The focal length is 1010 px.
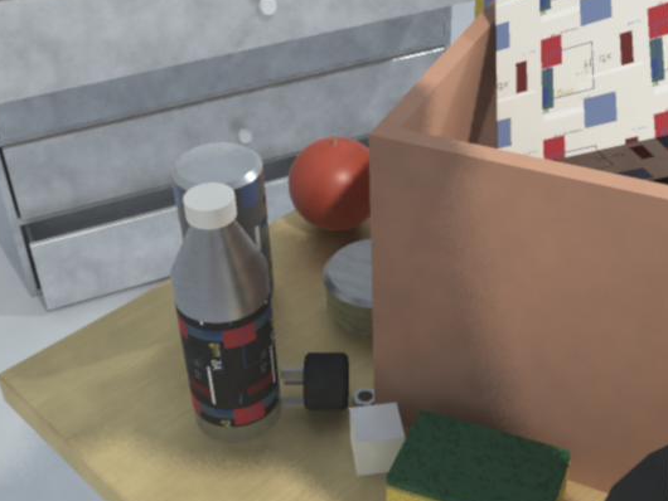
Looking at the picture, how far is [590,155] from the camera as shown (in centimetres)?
59.0

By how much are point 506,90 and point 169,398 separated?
0.31 meters

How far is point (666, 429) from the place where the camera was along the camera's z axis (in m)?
0.57

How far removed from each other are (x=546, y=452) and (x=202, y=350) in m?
0.22

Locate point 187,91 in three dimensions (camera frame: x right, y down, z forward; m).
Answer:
(-0.268, -0.291, 1.837)

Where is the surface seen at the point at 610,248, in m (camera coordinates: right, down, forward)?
(0.144, -0.001, 0.523)

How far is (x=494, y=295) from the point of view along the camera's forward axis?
57.6 cm

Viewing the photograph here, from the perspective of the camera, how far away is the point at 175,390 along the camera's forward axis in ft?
2.33

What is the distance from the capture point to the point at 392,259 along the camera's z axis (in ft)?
1.96

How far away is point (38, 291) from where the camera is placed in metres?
1.96

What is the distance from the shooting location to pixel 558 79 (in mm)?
610

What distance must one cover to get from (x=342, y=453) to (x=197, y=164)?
0.758 feet

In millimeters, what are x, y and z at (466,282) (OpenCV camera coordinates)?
(77, 19, 581)

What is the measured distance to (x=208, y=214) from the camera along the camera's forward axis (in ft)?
1.89

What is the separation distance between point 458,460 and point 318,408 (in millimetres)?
118

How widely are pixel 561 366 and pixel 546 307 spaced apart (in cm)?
4.2

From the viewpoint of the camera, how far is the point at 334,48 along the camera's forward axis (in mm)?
1912

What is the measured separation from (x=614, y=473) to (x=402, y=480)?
133 mm
